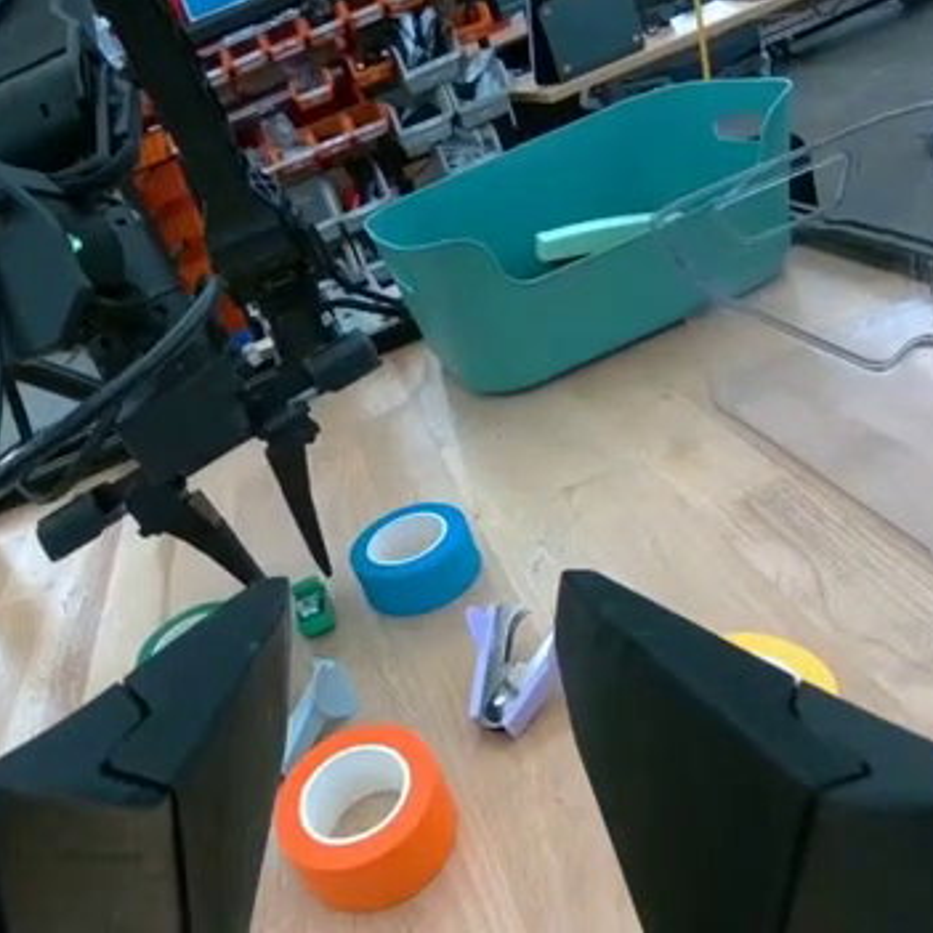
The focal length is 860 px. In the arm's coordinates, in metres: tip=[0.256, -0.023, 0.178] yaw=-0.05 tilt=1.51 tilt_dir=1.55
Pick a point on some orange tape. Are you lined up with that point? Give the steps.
Orange tape: pixel (373, 867)
Going straight down, the gripper lands: below the image
Offset right in the image ≈ -0.066 m
Offset up in the image ≈ 0.109 m
Image right, in the arm's axes = (cos(yaw), sin(yaw)) = (cos(-0.05), sin(-0.05)) = (0.999, -0.050)
Image up, in the arm's axes = (-sin(yaw), cos(yaw)) = (0.050, 0.999)
Move = offset right × image right + offset up × image up = -0.066 × (0.999, -0.050) + 0.109 × (0.050, 0.999) = (-0.060, 0.112) m
Goal = tip + move = (0.256, -0.023) + (-0.060, 0.112) = (0.196, 0.089) m
Distance to move = √((-0.060)² + 0.112²) = 0.127 m
Lined up (within 0.02 m)? 0.127 ≥ 0.02, so no
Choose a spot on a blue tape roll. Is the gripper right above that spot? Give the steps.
Blue tape roll: pixel (415, 559)
Going straight down, the gripper lands: below the image
Offset right in the image ≈ -0.033 m
Offset up in the image ≈ 0.269 m
Image right, in the arm's axes = (cos(yaw), sin(yaw)) = (cos(-0.05), sin(-0.05)) = (0.999, -0.050)
Image up, in the arm's axes = (-sin(yaw), cos(yaw)) = (0.050, 0.999)
Move = offset right × image right + offset up × image up = -0.033 × (0.999, -0.050) + 0.269 × (0.050, 0.999) = (-0.020, 0.270) m
Goal = tip + move = (0.256, -0.023) + (-0.020, 0.270) = (0.236, 0.247) m
Distance to move = √((-0.020)² + 0.270²) = 0.271 m
Lined up (within 0.02 m)? 0.271 ≥ 0.02, so no
